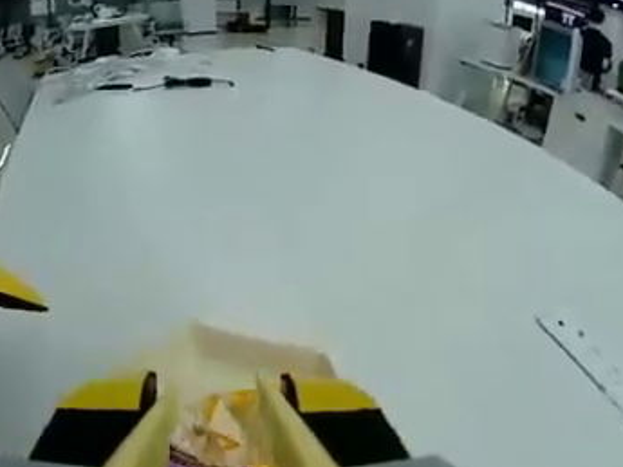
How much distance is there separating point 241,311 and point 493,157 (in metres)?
0.676

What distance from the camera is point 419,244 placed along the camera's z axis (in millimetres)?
486

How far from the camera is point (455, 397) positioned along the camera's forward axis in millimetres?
304

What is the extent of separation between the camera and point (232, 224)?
477 mm

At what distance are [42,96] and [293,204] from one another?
3.152ft

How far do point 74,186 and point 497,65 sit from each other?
257.7 cm

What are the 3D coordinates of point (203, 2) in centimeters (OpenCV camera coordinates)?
(-158.5, -376.3, 516.3)

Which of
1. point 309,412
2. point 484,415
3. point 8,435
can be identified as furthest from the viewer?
point 484,415

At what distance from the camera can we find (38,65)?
12.426ft

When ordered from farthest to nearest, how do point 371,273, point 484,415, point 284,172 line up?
point 284,172 > point 371,273 > point 484,415

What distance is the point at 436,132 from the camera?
0.854 meters

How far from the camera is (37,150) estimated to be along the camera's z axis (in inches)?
23.79

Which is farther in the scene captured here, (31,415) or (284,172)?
(284,172)

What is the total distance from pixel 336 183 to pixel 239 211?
17.5 centimetres

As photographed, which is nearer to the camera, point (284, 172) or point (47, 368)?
point (47, 368)

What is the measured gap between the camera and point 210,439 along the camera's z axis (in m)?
0.226

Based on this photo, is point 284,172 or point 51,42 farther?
point 51,42

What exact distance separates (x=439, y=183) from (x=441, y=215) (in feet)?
0.349

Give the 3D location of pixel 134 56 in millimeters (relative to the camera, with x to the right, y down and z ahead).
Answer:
(-689, -723, 1295)

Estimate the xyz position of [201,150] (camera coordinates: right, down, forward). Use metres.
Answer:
(-0.195, -0.150, 0.650)

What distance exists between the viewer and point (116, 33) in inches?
161.65

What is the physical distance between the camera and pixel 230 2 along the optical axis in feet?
17.507

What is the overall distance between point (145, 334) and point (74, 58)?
5.361 m
